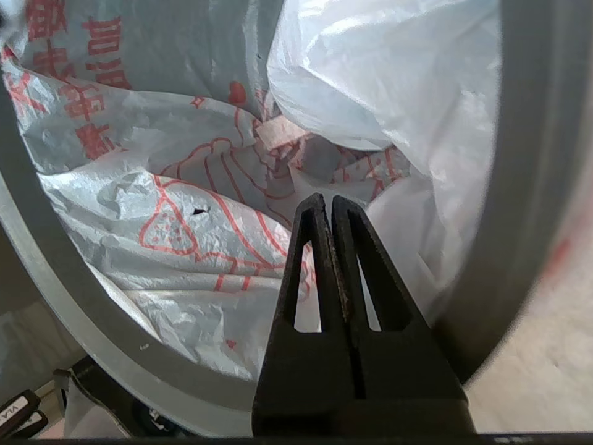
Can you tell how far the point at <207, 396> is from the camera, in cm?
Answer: approximately 16.0 cm
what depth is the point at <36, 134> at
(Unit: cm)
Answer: approximately 20.2 cm
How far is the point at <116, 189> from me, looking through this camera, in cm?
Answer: approximately 20.6 cm
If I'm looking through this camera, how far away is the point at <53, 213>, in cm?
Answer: approximately 20.8 cm
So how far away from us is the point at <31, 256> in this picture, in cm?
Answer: approximately 20.1 cm
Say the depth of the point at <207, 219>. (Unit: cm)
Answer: approximately 20.6 cm
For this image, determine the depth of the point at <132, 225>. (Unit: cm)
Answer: approximately 20.4 cm
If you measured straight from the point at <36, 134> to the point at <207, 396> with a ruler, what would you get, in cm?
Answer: approximately 15.5 cm
